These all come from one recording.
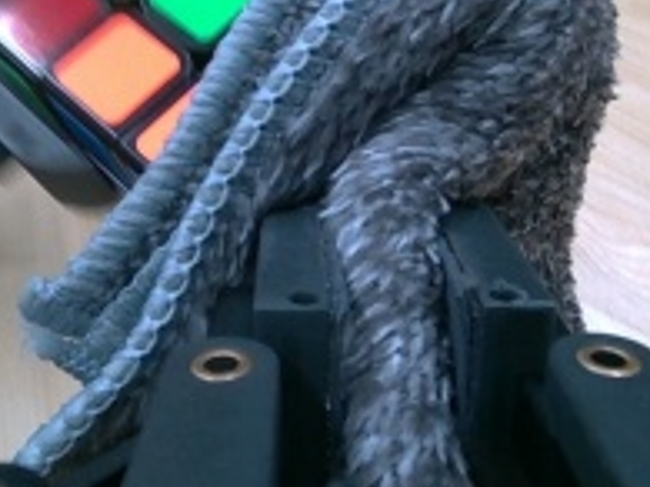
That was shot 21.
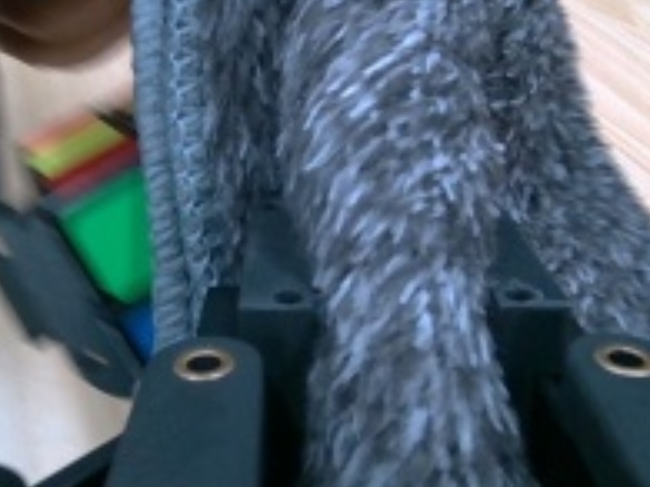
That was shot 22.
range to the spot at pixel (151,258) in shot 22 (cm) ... 10
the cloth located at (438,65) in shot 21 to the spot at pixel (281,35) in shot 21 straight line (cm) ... 2
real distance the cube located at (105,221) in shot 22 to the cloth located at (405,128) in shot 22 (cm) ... 5
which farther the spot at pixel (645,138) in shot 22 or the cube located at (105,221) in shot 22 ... spot at pixel (645,138) in shot 22
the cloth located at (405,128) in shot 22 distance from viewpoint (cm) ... 8
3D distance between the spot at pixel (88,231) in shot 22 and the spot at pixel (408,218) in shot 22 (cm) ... 6
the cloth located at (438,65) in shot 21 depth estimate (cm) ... 10
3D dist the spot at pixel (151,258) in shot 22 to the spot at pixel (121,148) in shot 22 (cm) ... 4
